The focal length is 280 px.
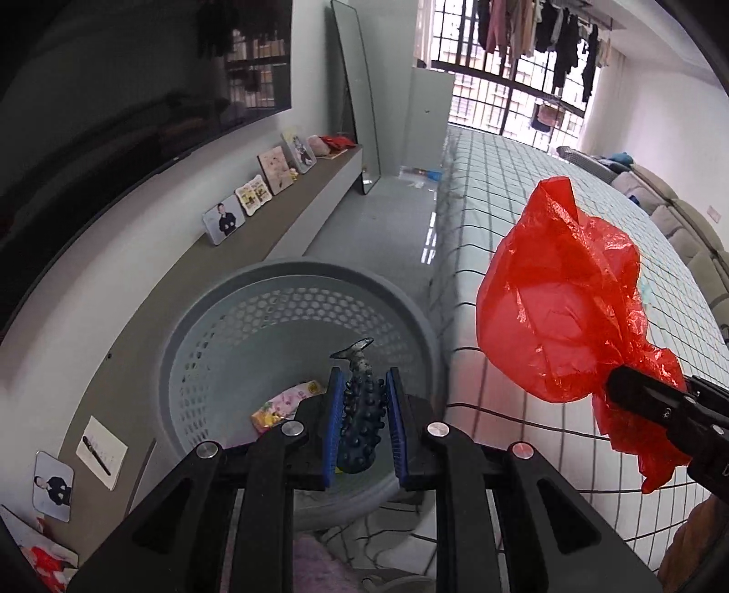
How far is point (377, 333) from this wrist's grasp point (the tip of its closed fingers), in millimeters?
190

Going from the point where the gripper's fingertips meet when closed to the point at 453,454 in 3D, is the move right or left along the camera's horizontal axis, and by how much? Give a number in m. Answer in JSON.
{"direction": "right", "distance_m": 0.024}

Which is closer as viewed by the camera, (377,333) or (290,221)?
(377,333)

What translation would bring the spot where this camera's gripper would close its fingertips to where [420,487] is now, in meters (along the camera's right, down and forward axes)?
(0.016, 0.015, -0.067)

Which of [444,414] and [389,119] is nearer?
[444,414]

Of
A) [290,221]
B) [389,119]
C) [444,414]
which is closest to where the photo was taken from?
[444,414]

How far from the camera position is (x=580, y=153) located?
1.944 meters

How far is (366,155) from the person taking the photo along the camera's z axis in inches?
73.73

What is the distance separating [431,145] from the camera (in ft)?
6.630

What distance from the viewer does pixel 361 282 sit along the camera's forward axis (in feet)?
0.967

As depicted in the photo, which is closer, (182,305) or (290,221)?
(182,305)

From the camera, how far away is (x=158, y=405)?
175mm

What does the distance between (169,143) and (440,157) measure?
7.057ft

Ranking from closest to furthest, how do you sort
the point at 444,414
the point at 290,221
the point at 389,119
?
the point at 444,414
the point at 290,221
the point at 389,119

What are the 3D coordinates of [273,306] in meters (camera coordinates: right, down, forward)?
(-0.111, 0.002, 0.328)

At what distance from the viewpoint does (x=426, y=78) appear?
1563 mm

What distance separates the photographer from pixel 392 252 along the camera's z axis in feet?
4.840

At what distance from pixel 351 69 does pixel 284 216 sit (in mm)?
1259

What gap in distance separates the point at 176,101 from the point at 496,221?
0.822 metres

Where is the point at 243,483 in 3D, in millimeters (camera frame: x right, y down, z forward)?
(-33, 49, 60)

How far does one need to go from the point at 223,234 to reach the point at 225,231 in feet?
0.059

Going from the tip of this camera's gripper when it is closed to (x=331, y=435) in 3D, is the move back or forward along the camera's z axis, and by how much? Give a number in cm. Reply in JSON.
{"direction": "back", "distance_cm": 5.3}

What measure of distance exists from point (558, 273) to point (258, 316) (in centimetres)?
31.1

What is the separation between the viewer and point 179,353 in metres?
0.231

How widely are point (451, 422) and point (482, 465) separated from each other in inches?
4.39

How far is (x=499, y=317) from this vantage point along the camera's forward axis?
0.124m

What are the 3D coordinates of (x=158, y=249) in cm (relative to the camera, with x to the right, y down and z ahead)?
(-63.8, -17.4, 68.3)
